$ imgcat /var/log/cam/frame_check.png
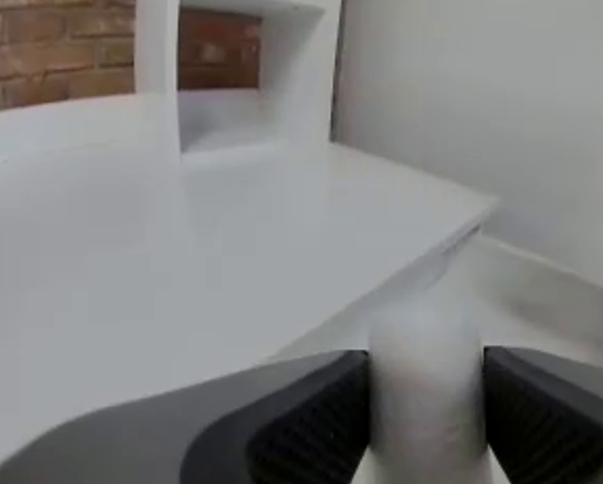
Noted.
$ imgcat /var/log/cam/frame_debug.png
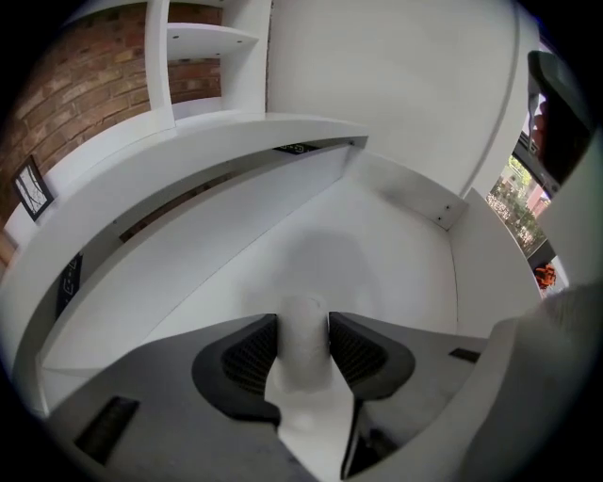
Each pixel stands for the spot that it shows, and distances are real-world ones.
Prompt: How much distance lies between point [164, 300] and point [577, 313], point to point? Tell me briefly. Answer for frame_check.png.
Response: Around 16.5 inches.

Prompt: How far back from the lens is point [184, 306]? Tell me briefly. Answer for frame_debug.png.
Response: Close to 4.7 inches.

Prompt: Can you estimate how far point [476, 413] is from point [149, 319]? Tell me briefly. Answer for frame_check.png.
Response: Roughly 8.0 inches.

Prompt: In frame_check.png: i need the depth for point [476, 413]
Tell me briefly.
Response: Close to 3.7 inches.

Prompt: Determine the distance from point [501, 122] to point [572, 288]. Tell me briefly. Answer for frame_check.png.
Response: Estimated: 19.0 inches.

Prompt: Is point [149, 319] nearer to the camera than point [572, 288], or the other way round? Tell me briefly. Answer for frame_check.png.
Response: Point [149, 319] sits closer.

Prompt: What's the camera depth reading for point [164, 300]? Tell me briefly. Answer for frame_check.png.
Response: Close to 9.4 inches.

